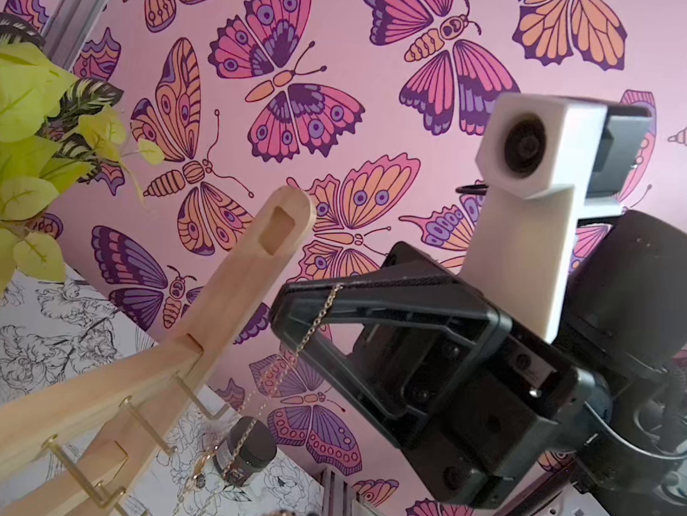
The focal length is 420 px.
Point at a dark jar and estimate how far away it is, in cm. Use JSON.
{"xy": [258, 452], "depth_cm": 57.0}
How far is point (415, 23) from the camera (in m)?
0.573
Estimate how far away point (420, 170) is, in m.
0.619
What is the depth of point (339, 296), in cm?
15.0
